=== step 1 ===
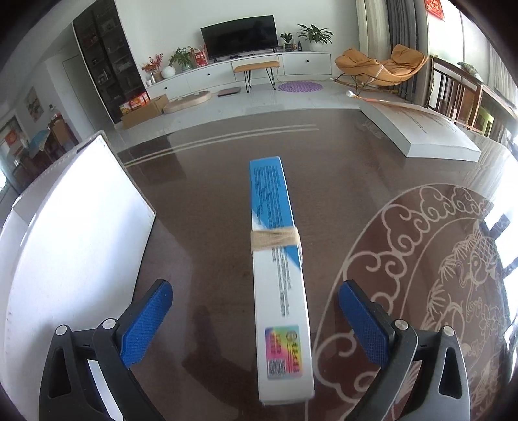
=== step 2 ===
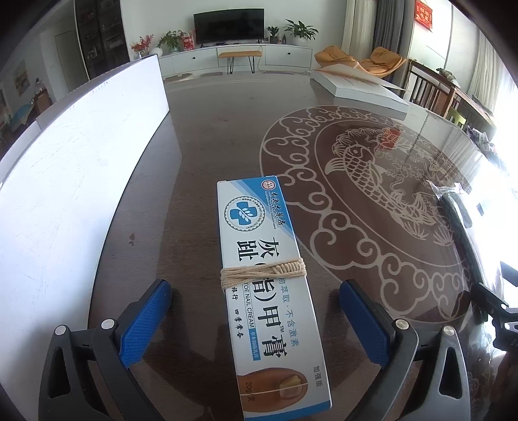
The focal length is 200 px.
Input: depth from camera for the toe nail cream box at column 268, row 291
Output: 3.6 inches
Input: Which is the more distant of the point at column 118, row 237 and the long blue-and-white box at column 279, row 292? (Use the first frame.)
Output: the point at column 118, row 237
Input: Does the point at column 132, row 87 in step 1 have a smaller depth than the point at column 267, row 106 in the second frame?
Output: no
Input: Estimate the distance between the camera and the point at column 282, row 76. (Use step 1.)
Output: 76.0 inches
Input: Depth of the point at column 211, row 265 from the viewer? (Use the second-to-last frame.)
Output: 5.7 inches
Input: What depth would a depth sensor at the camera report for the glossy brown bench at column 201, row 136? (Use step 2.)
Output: 8.2 inches
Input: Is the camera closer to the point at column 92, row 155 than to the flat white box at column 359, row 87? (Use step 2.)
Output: yes
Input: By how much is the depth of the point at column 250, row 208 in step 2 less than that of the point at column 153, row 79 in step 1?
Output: 71.8 inches
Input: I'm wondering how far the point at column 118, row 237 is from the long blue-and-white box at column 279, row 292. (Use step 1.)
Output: 4.9 inches
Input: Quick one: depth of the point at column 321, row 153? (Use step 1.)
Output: 8.0 inches
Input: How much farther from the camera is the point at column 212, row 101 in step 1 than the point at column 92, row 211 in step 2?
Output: 70.6 inches
